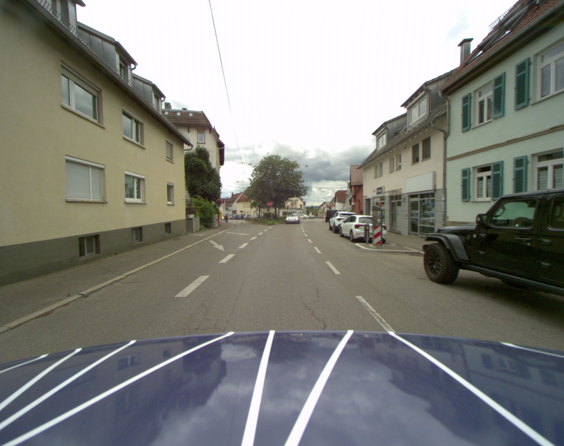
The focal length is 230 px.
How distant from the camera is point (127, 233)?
32.8ft

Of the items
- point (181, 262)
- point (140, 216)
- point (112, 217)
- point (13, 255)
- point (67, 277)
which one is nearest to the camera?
point (13, 255)

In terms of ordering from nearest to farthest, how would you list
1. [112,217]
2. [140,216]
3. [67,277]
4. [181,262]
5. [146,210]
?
[67,277] < [181,262] < [112,217] < [140,216] < [146,210]

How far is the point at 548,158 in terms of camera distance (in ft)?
23.5

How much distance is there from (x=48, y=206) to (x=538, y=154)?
1448cm

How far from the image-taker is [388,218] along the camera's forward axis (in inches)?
727

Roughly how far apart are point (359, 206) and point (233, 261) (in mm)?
29939

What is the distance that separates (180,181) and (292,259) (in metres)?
12.0

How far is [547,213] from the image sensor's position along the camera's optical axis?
325 cm

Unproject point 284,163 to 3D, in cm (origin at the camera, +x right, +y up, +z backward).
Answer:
(20, 945, -3621)

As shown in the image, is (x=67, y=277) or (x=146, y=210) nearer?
(x=67, y=277)

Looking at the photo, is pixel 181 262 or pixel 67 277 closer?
pixel 67 277

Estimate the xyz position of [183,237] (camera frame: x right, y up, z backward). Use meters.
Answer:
(-7.14, -1.04, -16.42)

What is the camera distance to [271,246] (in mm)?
11370

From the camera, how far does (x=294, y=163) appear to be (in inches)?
1495

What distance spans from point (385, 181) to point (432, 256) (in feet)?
48.9

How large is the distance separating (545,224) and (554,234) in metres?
0.17

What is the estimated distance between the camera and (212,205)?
26558 mm

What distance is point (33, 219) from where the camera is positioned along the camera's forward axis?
5.80 metres

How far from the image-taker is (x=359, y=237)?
1173cm

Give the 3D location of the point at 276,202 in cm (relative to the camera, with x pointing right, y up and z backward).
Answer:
(-102, 323, -3607)

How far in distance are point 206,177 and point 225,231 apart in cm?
720

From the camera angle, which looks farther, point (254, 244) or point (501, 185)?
point (254, 244)
